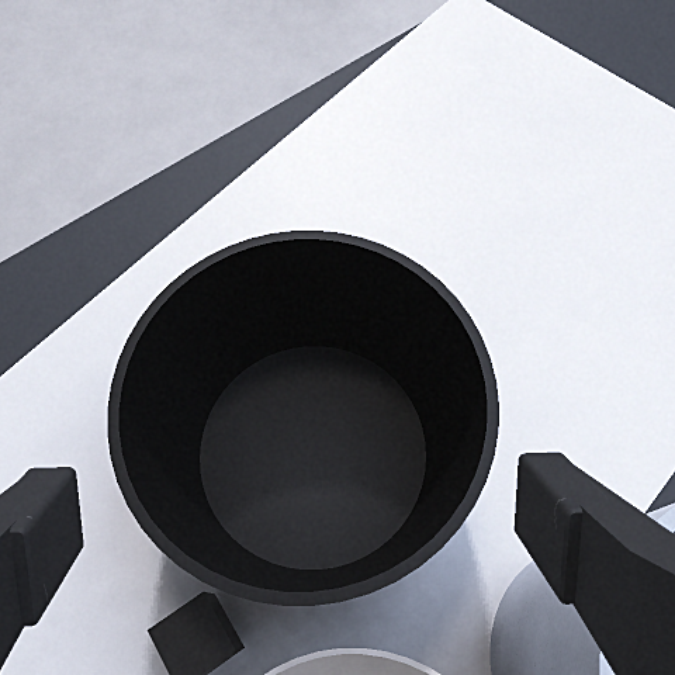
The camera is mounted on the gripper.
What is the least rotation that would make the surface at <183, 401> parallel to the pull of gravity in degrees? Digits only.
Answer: 12
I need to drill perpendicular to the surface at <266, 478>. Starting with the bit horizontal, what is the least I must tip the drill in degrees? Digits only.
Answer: 90
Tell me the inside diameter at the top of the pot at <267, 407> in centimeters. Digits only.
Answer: 11
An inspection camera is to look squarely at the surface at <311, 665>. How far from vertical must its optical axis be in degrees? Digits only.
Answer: 66
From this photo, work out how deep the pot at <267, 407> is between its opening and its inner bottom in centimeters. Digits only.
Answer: 7
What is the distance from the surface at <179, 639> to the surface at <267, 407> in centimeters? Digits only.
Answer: 9
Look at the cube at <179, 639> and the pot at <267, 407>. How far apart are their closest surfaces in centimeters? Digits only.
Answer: 1
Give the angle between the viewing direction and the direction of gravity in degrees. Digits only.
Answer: 24
